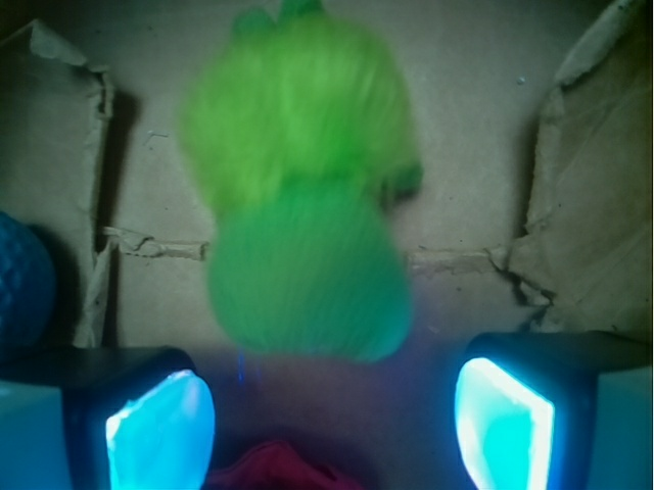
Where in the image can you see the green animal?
(306,204)

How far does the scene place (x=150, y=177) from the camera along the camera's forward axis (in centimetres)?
8.5

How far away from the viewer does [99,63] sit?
8.5 cm

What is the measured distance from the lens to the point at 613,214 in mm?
71

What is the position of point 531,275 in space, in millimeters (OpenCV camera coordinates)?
(51, 6, 75)

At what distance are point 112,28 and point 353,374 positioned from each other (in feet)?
0.360

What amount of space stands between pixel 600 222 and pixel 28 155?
146 mm

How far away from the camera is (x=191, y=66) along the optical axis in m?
0.082

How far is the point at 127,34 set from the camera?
8.3 centimetres

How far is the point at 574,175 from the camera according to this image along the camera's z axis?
0.233ft

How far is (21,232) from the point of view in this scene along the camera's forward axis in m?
0.073

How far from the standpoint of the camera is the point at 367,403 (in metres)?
0.082

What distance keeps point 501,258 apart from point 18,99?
0.438 feet

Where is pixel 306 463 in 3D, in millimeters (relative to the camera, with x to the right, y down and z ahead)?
(-1, 54, 82)

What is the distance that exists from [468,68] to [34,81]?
0.112 meters
